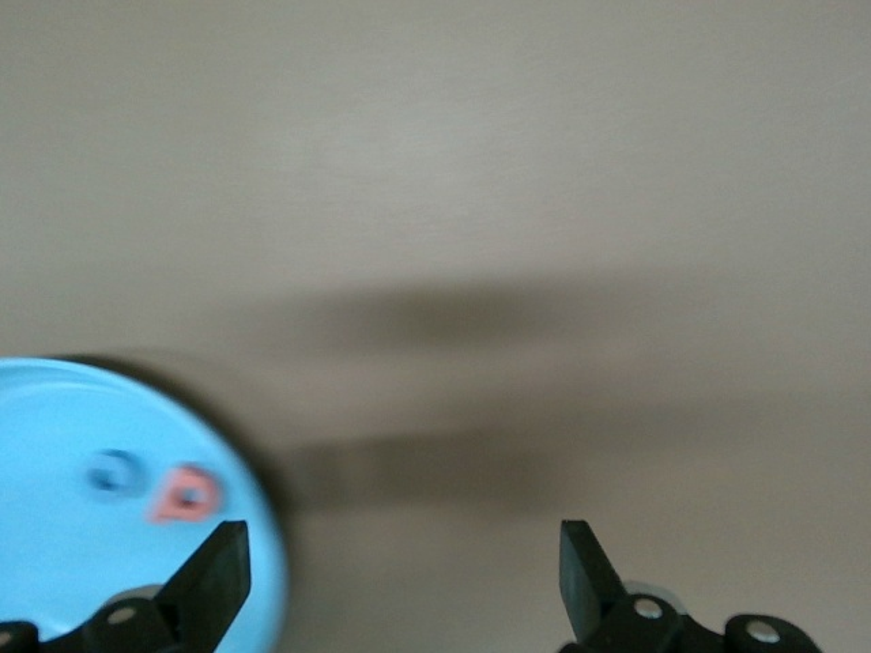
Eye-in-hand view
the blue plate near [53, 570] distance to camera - 25.3 centimeters
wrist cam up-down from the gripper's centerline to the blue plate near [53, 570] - down 6.1 centimeters
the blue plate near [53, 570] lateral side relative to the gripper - left
